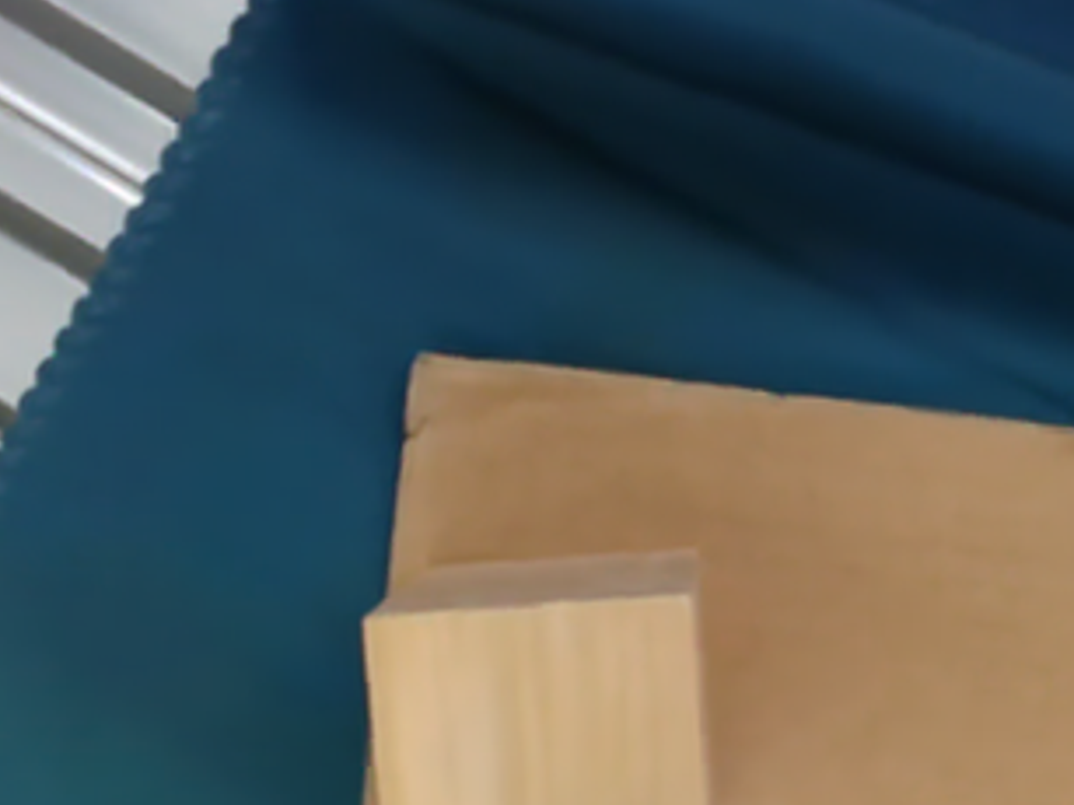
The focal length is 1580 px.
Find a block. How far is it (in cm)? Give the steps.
Pixel: (537, 666)
Endpoints: (373, 748), (701, 727)
Apparent span = sqrt((701 - 373)^2 + (748 - 727)^2) = 329 px
Physical span ≈ 5.9 cm
Distance = focal length * physical span / apparent span = 1580 * 5.9 / 329 = 28.3 cm
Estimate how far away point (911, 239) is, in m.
0.332
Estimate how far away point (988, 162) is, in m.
0.303
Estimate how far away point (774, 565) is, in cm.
33.9
